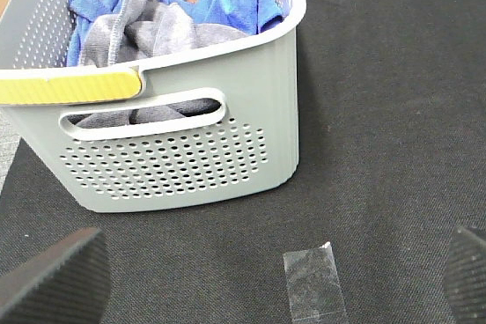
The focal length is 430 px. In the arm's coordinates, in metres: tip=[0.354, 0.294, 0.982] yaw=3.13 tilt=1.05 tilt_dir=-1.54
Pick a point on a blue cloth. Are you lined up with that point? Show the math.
Blue cloth: pixel (237, 1)
Going straight down, the gripper lands: below the picture
Gap right in the picture: about -0.057 m
Gap up in the picture: about 0.400 m
Picture right, in the arm's axes = (cos(yaw), sin(yaw)) = (cos(3.13), sin(3.13)) = (-1.000, 0.012)
Picture up, in the arm's axes = (-sin(yaw), cos(yaw)) = (-0.012, -1.000)
Move = gap right * picture right + gap up * picture up = -0.057 * (-1.000, 0.012) + 0.400 * (-0.012, -1.000) = (0.052, -0.401) m
Goal = tip + move = (0.354, 0.294) + (0.052, -0.401) = (0.406, -0.107) m
Length of the move = sqrt(0.052^2 + (-0.401)^2) = 0.404 m
Lined up (within 0.02 m)? 0.404 >= 0.02, so no
